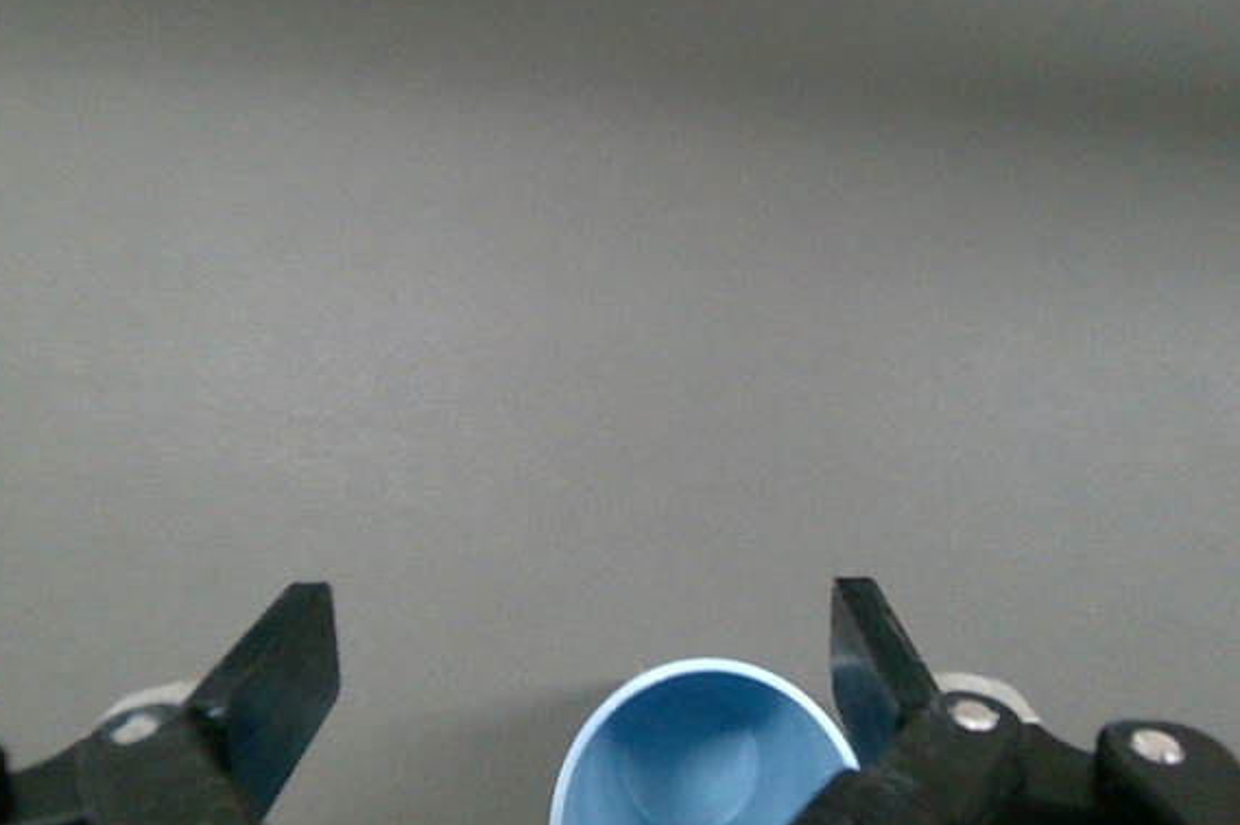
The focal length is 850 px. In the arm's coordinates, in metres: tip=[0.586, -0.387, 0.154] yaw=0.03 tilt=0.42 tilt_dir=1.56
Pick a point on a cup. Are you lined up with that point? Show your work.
Cup: at (708, 743)
Going straight down, the gripper lands at: (609, 623)
Error right in the picture ≈ 0.035 m
Error up in the picture ≈ -0.040 m
Picture right, in the arm's axes = (cos(yaw), sin(yaw)) = (cos(0.03), sin(0.03)) = (1.000, 0.030)
Picture up, in the arm's axes = (-sin(yaw), cos(yaw)) = (-0.030, 1.000)
Move = error right * picture right + error up * picture up = 0.035 * (1.000, 0.030) + (-0.040) * (-0.030, 1.000) = (0.036, -0.039) m
Target = tip + move = (0.586, -0.387) + (0.036, -0.039) = (0.622, -0.426) m
Length of the move = sqrt(0.036^2 + (-0.039)^2) = 0.053 m
Lined up (within 0.02 m)? 0.053 >= 0.02, so no
